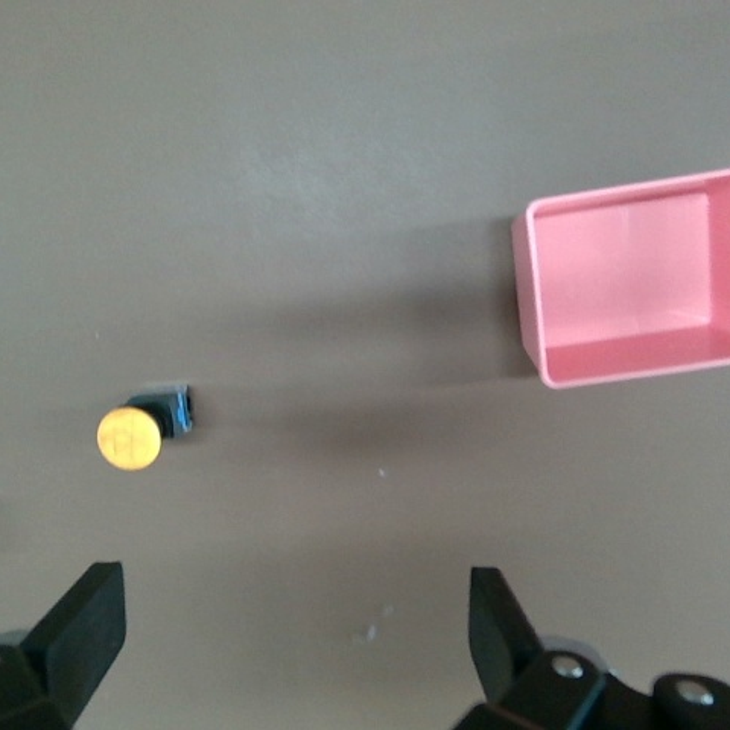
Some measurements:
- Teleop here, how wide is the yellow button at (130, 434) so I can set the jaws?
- 3.8 centimeters
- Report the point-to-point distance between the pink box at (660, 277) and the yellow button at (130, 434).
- 36.0 centimeters
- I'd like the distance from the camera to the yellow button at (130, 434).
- 35.4 centimeters
